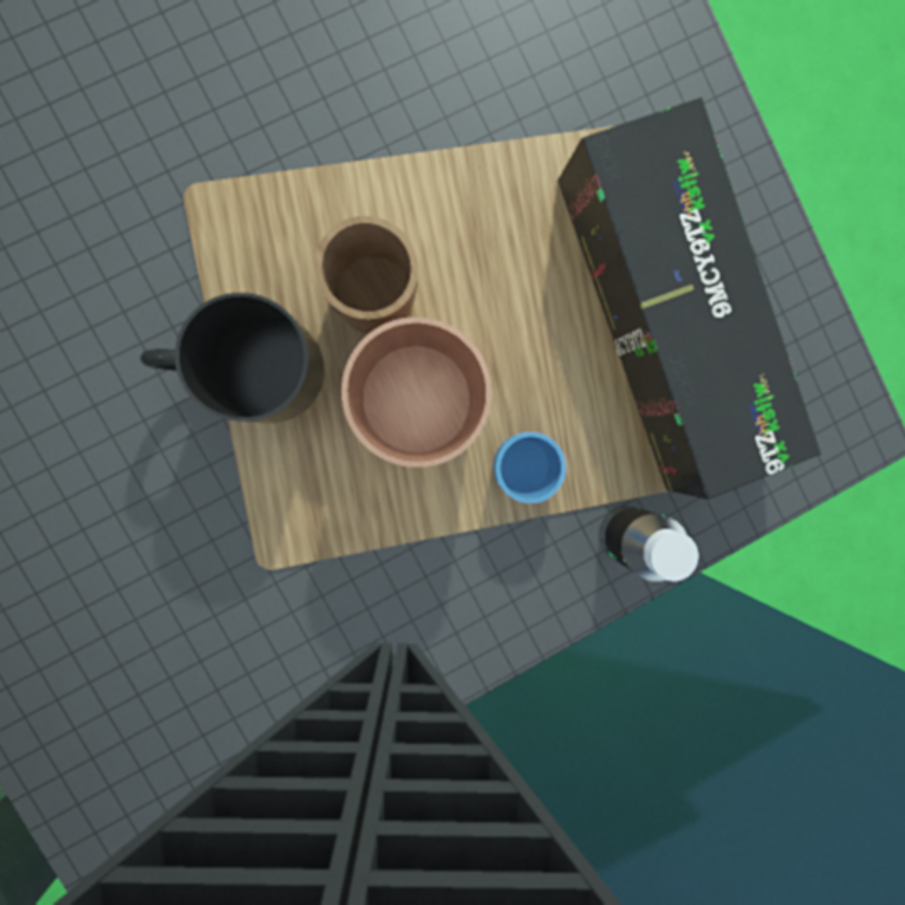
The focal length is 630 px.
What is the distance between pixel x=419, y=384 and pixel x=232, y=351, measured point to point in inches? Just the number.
5
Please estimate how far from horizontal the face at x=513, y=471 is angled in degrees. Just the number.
0
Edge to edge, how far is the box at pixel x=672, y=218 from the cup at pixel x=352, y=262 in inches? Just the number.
5
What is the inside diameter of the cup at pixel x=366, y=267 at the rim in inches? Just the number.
2
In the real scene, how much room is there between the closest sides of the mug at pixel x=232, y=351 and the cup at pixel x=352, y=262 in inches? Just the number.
1
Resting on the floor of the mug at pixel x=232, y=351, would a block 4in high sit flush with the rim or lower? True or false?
false
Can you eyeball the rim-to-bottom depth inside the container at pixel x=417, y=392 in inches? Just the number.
3
